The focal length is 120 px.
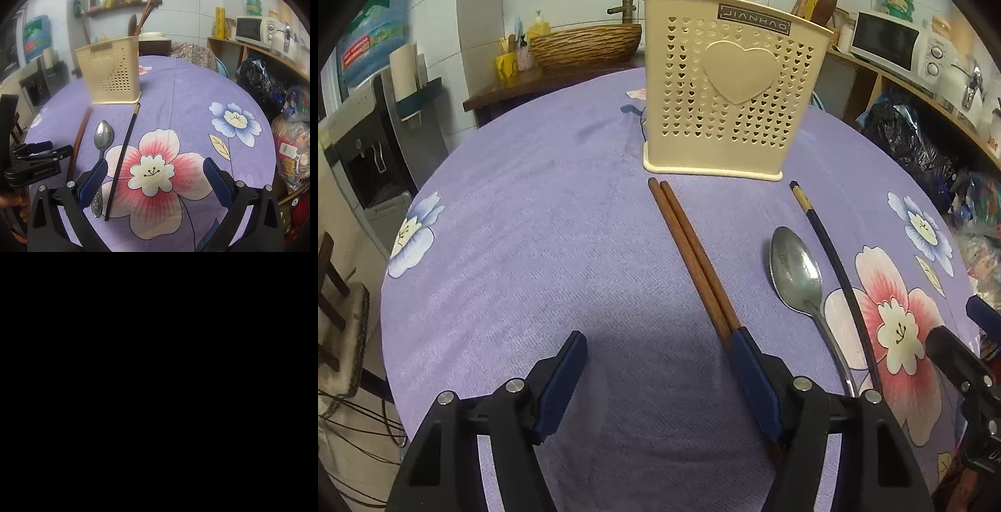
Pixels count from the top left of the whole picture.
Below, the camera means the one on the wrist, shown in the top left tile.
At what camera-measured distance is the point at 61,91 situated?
0.393m

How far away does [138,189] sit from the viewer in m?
0.137

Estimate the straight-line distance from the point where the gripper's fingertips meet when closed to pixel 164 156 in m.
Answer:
0.047

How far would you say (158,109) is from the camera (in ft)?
0.848

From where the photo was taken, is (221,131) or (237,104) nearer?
(221,131)

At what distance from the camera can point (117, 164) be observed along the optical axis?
0.528 ft

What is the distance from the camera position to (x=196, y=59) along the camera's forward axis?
730 mm

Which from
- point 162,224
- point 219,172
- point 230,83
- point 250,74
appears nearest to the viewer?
point 219,172

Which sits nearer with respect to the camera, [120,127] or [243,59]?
[120,127]

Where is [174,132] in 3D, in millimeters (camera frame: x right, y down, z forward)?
(34, 13, 209)

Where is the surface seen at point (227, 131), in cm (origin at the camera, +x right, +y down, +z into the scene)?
(14.1, 1.4, 20.4)

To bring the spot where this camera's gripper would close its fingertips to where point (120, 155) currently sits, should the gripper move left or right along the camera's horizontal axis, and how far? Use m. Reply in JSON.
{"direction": "left", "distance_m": 0.054}

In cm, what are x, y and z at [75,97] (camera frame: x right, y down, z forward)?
(-27.0, -9.3, 32.9)

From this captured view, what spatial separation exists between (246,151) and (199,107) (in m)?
0.146

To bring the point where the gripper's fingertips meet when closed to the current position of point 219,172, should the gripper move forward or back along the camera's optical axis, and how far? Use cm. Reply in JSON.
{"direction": "back", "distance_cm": 4.9}

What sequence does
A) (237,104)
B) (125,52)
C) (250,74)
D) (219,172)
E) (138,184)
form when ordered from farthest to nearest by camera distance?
1. (250,74)
2. (237,104)
3. (125,52)
4. (138,184)
5. (219,172)

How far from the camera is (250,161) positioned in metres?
0.150

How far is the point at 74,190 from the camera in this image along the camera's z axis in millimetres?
57

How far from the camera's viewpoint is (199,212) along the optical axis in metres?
0.109

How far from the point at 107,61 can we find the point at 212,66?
2.755 ft

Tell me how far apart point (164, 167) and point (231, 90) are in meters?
0.350

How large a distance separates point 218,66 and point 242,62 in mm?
384

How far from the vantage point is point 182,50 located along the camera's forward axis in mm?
720

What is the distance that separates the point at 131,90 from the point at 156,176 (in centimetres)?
19.0

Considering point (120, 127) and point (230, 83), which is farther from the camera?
point (230, 83)

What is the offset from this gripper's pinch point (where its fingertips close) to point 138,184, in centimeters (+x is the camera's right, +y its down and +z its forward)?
(-2.3, 4.1, 1.4)

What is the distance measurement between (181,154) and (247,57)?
0.828m
